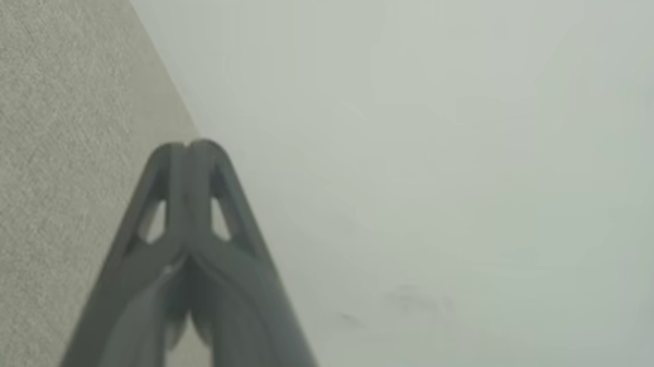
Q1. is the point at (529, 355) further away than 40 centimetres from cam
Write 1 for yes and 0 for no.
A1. 1

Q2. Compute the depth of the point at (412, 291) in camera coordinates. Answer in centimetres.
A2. 95.6 centimetres

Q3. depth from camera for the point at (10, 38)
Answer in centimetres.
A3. 25.3 centimetres

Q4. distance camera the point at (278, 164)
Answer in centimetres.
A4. 77.7 centimetres

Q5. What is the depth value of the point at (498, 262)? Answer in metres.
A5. 0.926 metres

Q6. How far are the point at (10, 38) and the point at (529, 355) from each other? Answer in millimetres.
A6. 987 millimetres

